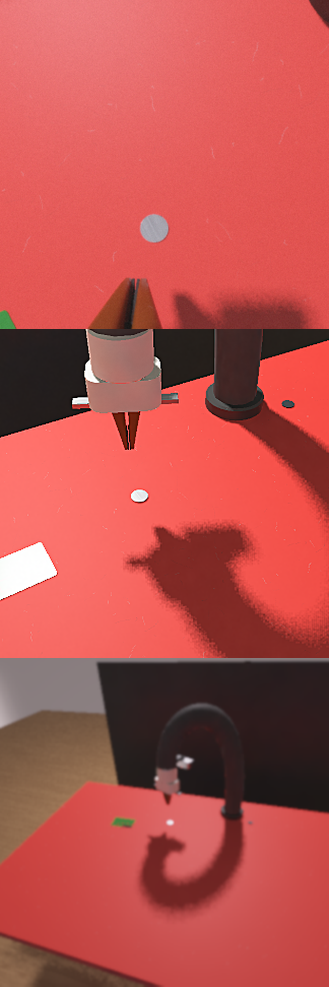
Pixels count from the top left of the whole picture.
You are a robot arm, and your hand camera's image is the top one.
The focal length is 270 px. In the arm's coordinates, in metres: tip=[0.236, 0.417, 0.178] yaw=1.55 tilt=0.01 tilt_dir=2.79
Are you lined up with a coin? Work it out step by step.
Coin: pixel (154, 228)
Spot straight below the gripper: (143, 228)
Offset right in the image: about 0.008 m
Offset up in the image: about 0.000 m
Image right, in the arm's axes = (cos(yaw), sin(yaw)) = (cos(1.55), sin(1.55)) = (0.021, 1.000)
Image up, in the arm's axes = (-sin(yaw), cos(yaw)) = (-1.000, 0.021)
Move = offset right * image right + offset up * image up = 0.008 * (0.021, 1.000) + 0.000 * (-1.000, 0.021) = (0.000, 0.008) m
Target = tip + move = (0.236, 0.417) + (0.000, 0.008) = (0.236, 0.425) m
Distance to move = sqrt(0.000^2 + 0.008^2) = 0.008 m
Lined up (within 0.02 m)? 0.008 < 0.02, so yes
